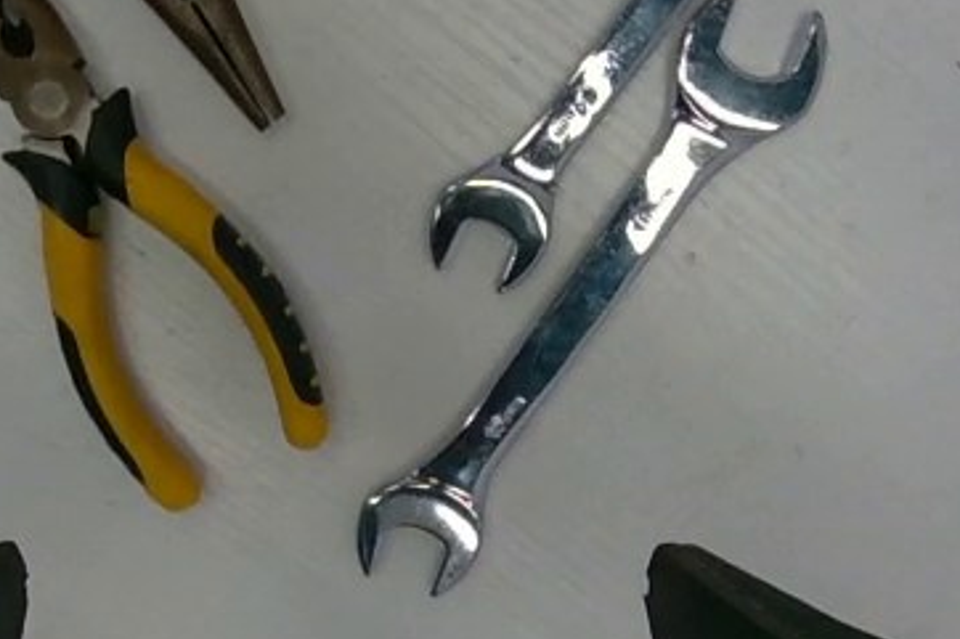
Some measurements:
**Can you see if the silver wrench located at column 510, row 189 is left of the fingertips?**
Nope.

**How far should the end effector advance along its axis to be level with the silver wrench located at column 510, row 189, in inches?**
Approx. 5.0 in.

